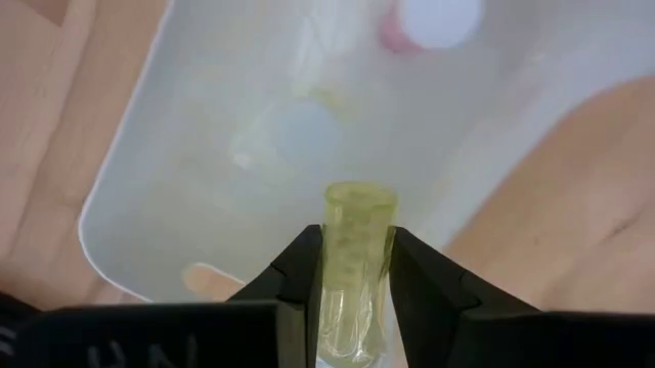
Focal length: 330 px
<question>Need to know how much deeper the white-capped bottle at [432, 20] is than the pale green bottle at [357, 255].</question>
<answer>5.2 cm</answer>
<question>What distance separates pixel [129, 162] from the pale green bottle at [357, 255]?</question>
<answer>15.4 cm</answer>
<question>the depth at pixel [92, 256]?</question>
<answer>21.4 cm</answer>
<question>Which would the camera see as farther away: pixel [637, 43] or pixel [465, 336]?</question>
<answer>Pixel [637, 43]</answer>
